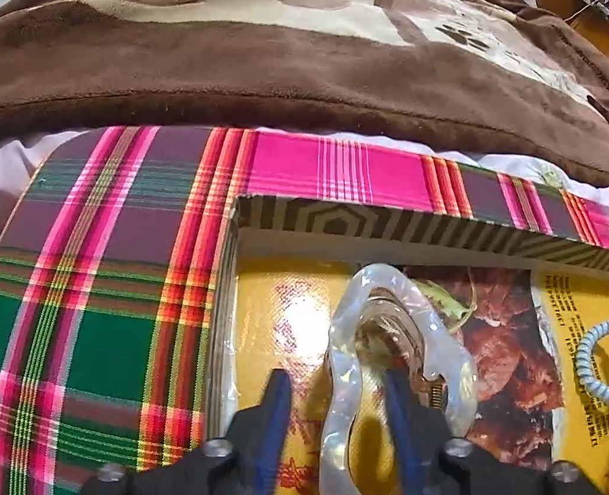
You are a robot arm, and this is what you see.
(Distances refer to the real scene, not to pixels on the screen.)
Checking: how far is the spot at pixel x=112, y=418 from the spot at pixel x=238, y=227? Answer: 95 mm
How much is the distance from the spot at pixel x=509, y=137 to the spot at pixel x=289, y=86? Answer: 270 mm
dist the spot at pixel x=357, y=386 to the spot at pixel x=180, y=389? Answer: 70 mm
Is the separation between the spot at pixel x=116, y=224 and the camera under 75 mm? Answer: no
